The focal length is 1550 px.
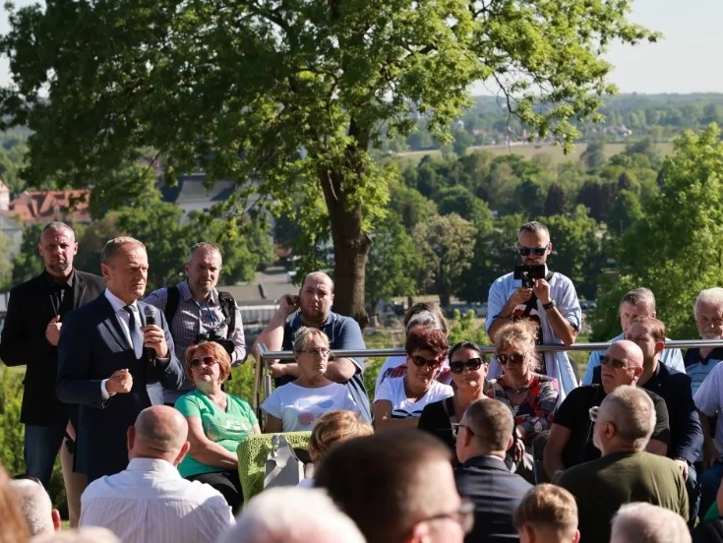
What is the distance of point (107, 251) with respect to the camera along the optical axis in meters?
7.94

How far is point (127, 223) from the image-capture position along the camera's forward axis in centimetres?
3443

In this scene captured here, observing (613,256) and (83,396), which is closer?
(83,396)

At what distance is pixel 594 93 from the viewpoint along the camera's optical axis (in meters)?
33.9

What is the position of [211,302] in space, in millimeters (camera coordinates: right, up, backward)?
(-857, -179, -8977)

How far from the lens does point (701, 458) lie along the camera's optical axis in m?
8.12

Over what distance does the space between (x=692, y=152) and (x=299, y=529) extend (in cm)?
6593

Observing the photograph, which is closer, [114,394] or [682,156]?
[114,394]

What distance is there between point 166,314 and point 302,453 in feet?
5.86

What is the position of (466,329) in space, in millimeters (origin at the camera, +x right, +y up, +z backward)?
(4450, -2433, -65563)

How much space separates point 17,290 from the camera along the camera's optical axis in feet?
27.9

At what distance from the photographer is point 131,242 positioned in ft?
25.8

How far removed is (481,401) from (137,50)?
90.0 ft

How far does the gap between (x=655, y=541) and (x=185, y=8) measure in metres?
29.6

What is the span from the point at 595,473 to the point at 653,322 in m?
2.35

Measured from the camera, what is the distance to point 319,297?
8962mm

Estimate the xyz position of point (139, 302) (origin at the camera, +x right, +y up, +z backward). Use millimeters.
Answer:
(-1151, -162, -8132)

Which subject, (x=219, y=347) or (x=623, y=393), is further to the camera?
(x=219, y=347)

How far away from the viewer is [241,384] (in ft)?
174

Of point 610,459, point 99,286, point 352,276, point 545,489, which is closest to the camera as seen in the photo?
point 545,489

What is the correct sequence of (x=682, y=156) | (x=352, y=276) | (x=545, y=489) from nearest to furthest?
(x=545, y=489), (x=352, y=276), (x=682, y=156)

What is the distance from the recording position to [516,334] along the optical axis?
7932 mm

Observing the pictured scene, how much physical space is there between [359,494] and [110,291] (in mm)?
5223
